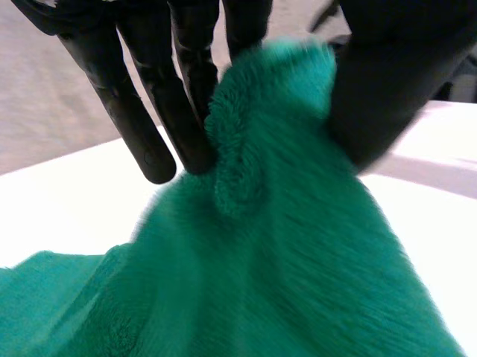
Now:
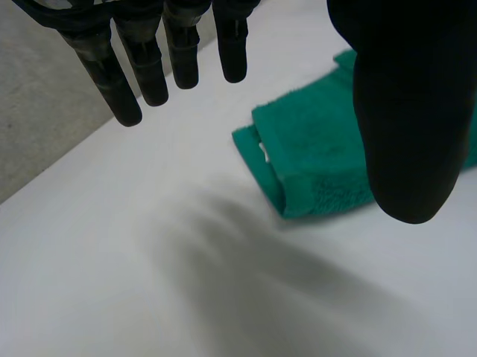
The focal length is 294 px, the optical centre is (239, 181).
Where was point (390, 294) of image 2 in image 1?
out of view
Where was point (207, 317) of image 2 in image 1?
out of view
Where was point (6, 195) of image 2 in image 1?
out of view
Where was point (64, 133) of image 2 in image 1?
out of view
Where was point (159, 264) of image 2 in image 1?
out of view
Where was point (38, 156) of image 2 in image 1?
out of view
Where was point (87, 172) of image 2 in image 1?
out of view
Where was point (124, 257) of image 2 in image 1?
out of view
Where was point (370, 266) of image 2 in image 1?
out of view
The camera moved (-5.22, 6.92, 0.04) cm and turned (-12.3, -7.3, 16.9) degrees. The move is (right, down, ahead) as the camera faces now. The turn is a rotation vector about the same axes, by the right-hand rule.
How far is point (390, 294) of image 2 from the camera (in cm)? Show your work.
Same point in image 1: out of view, so can't triangulate
Depth ≈ 15.5 cm
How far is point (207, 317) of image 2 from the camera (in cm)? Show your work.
Same point in image 1: out of view, so can't triangulate
Depth ≈ 18.5 cm
